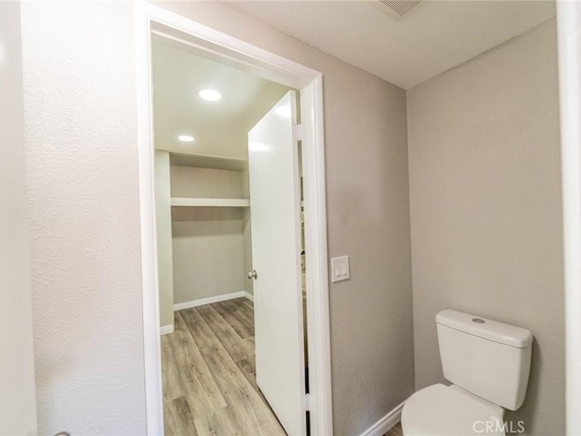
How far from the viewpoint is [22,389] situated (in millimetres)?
445

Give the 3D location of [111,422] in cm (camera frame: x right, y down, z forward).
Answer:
(-56, 64, 67)

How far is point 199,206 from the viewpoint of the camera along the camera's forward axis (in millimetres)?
3437

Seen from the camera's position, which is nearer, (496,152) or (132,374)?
(132,374)

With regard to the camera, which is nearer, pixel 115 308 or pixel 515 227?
pixel 115 308

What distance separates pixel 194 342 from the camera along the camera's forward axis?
2.45 metres

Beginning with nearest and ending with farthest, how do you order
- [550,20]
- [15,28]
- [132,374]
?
[15,28] → [132,374] → [550,20]

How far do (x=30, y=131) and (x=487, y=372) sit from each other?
6.68ft

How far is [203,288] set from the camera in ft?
12.0

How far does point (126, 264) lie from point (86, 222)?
0.57ft

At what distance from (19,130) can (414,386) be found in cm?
235

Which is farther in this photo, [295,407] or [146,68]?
[295,407]

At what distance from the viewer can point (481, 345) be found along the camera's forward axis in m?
1.19

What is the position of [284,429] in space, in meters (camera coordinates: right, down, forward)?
(-0.05, 1.32, 1.41)

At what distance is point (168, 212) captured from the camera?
2.62 m

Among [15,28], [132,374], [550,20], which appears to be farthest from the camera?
[550,20]

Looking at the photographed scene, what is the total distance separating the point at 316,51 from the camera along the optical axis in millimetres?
1166

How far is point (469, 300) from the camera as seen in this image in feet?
4.51

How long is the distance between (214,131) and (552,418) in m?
2.92

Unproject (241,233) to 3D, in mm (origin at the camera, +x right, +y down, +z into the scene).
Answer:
(-914, 277, 4067)

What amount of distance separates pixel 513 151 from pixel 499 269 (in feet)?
2.02

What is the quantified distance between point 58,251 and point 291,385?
1304mm

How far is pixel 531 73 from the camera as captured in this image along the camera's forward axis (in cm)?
115
